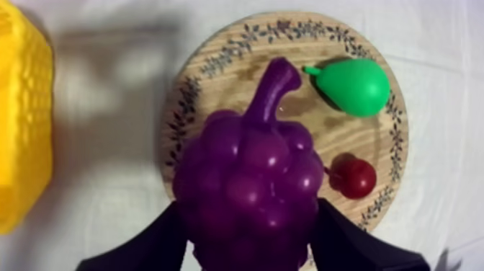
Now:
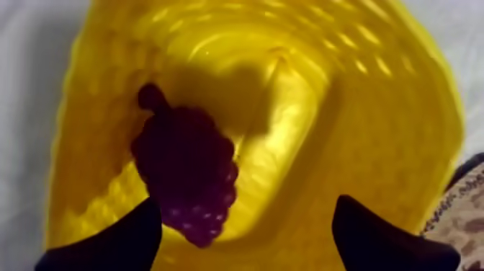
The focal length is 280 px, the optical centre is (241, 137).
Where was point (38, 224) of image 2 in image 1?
out of view
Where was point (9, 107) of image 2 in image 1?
out of view
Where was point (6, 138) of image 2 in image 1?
out of view
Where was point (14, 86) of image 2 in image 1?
out of view
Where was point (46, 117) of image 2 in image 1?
out of view
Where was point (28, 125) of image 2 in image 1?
out of view
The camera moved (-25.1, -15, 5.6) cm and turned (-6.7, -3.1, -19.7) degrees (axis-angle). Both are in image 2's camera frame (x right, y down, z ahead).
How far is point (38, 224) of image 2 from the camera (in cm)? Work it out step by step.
Same point in image 1: out of view, so can't triangulate
Depth ≈ 24.7 cm
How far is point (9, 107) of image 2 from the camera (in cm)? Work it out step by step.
Same point in image 1: out of view, so can't triangulate
Depth ≈ 20.9 cm
